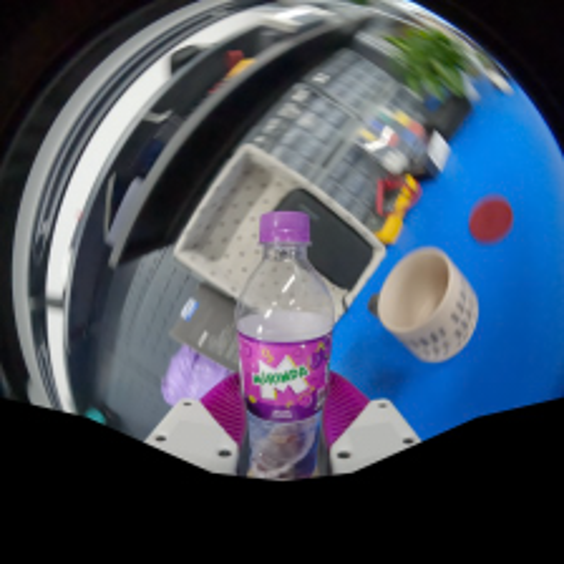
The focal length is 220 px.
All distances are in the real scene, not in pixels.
The Euclidean distance from the spot at (x=424, y=351) to the spot at (x=293, y=389) measures 6.1 inches.
From the lens, the spot at (x=404, y=381) is about 8.7 inches away.
The actual distance between the spot at (x=295, y=152) and the spot at (x=313, y=386) is close to 19.0 inches.
Of the spot at (x=295, y=192) and the spot at (x=293, y=389), the one farther from the camera is the spot at (x=295, y=192).
The spot at (x=424, y=351) sits 6.9 inches from the camera.
From the lens, the spot at (x=313, y=386) is about 4.1 inches away.
The spot at (x=295, y=152) is at a depth of 17.3 inches.
